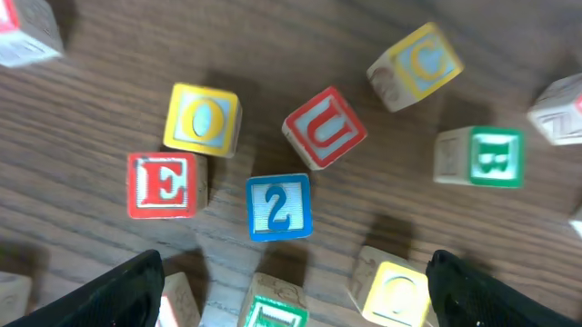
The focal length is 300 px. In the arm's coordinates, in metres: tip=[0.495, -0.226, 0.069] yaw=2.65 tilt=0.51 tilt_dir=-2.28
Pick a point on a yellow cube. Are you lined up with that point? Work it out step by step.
Yellow cube: pixel (398, 292)
Spot straight below the gripper: (280, 240)
Gap right in the image ≈ 0.057 m
Gap up in the image ≈ -0.025 m
Image right, in the arm's axes = (cos(yaw), sin(yaw)) = (cos(2.65), sin(2.65)) = (-0.882, 0.472)
Image up, in the arm's axes = (-sin(yaw), cos(yaw)) = (-0.472, -0.882)
Move = gap right × image right + gap up × image up = 0.057 × (-0.882, 0.472) + (-0.025) × (-0.472, -0.882) = (-0.038, 0.049) m
Goal = tip + move = (0.495, -0.226) + (-0.038, 0.049) = (0.457, -0.177) m
Length of the move = √((-0.038)² + 0.049²) = 0.062 m
Lined up (within 0.02 m)? 0.062 ≥ 0.02, so no
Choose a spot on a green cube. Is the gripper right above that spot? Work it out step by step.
Green cube: pixel (276, 312)
Spot straight below the gripper: (280, 240)
Gap right in the image ≈ -0.002 m
Gap up in the image ≈ -0.033 m
Image right, in the arm's axes = (cos(yaw), sin(yaw)) = (cos(2.65), sin(2.65)) = (-0.882, 0.472)
Image up, in the arm's axes = (-sin(yaw), cos(yaw)) = (-0.472, -0.882)
Move = gap right × image right + gap up × image up = -0.002 × (-0.882, 0.472) + (-0.033) × (-0.472, -0.882) = (0.017, 0.028) m
Goal = tip + move = (0.495, -0.226) + (0.017, 0.028) = (0.512, -0.198) m
Length of the move = √(0.017² + 0.028²) = 0.033 m
Lined up (within 0.02 m)? 0.033 ≥ 0.02, so no
